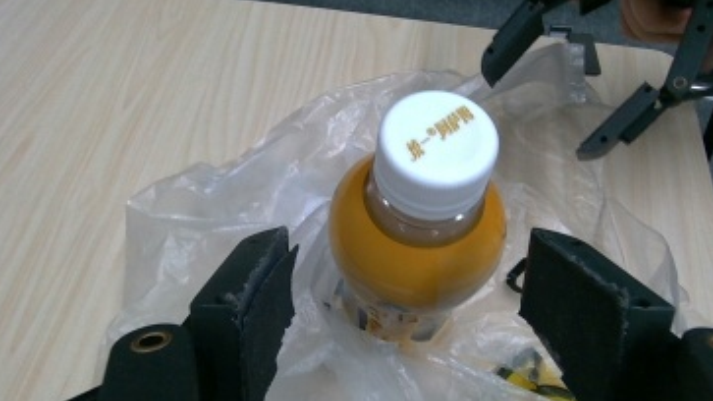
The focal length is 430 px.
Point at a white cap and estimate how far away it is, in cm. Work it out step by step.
Pixel: (437, 156)
Opposite edges: (414, 214), (454, 95)
Size in pixels = √((454 - 414)² + (214 - 95)²) = 126 px
Physical size ≈ 3.2 cm
Depth = focal length × physical size / size in pixels = 430 × 3.2 / 126 = 10.9 cm
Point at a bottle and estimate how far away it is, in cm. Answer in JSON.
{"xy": [415, 223], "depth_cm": 11.4}
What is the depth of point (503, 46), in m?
0.217
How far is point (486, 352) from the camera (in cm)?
23.6
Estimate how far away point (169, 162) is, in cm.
29.6
